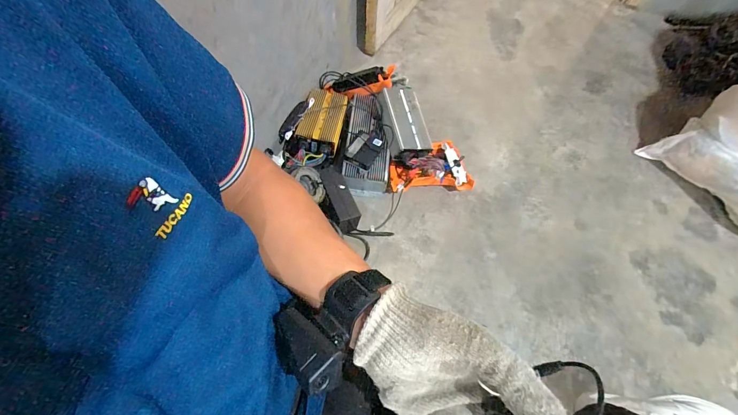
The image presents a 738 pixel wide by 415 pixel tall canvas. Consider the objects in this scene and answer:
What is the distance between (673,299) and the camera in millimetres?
928

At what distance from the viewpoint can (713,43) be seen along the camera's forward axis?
122.2 cm

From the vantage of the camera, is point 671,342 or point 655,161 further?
point 655,161

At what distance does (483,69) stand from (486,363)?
50.53 inches

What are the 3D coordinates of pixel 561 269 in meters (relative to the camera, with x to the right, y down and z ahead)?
(0.558, 0.181, 0.972)

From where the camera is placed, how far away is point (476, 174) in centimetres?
109.0

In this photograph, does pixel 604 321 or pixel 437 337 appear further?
pixel 604 321

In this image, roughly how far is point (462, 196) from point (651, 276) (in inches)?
22.49

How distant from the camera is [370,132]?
1035mm

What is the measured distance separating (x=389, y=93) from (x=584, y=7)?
3.503 feet

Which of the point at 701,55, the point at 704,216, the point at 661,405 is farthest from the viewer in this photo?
the point at 701,55

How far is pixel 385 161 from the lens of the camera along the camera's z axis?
3.319ft

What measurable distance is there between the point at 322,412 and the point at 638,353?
0.967 metres

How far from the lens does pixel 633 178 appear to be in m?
1.080

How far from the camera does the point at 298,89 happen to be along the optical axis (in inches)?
39.64

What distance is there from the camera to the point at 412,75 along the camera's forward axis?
4.134 feet

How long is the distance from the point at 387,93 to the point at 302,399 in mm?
924

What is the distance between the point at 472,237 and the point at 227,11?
2.717ft

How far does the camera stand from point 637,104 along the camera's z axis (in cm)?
119.8

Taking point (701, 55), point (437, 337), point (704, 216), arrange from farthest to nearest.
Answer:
point (701, 55)
point (704, 216)
point (437, 337)

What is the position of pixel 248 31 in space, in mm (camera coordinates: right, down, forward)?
(-255, -373, 709)

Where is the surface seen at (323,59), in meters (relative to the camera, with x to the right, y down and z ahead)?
(-0.150, -0.484, 1.098)
